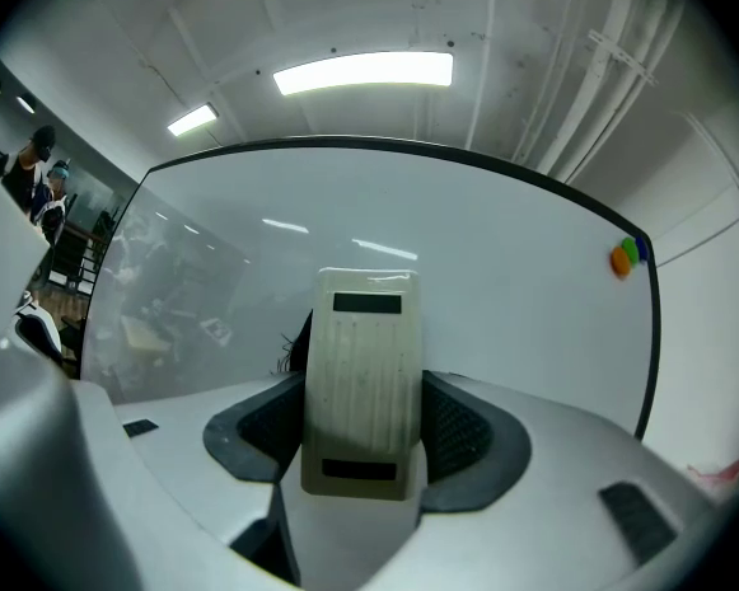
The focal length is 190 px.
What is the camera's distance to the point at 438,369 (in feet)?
0.415

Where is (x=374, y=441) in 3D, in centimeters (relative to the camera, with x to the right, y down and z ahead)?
(0.3, 6.4, 7.4)

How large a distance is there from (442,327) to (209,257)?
254 mm

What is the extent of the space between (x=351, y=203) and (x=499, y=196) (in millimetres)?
139

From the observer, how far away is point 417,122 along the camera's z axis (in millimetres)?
1575

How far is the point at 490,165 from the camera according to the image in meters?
0.155

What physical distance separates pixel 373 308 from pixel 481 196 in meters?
0.151

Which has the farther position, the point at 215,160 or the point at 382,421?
the point at 215,160

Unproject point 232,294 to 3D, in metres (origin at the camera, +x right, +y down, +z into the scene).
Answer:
(-0.136, 0.000, 0.166)

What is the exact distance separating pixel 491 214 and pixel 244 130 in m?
3.941

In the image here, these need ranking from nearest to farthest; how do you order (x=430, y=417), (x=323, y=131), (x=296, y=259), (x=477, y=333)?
(x=430, y=417) < (x=477, y=333) < (x=296, y=259) < (x=323, y=131)

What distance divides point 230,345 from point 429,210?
0.716ft

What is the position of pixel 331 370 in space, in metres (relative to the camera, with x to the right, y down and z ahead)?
(-0.016, 0.033, 0.080)

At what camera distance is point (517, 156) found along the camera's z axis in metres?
1.227

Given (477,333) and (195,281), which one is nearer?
(477,333)

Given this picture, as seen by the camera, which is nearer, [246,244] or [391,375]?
[391,375]

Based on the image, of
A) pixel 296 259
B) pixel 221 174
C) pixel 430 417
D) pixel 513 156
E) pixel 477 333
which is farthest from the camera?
pixel 513 156

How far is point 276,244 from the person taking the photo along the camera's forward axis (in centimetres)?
16.9

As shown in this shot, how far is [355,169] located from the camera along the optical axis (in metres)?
0.176

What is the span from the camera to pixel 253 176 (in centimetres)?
20.2

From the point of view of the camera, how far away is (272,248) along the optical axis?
169 mm

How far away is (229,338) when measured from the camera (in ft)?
0.511

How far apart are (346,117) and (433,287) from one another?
8.762ft
